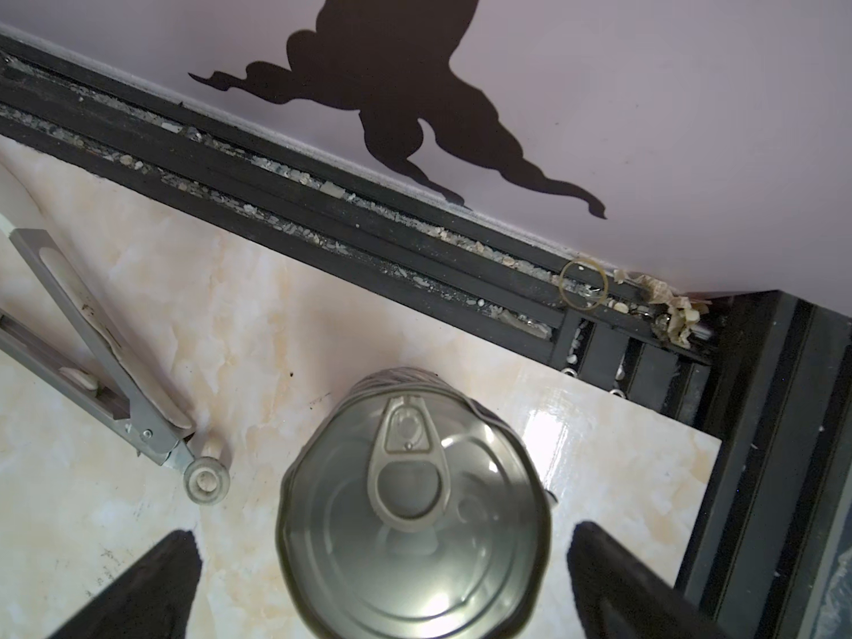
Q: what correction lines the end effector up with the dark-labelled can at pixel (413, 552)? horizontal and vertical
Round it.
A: right: 1 cm; down: 1 cm
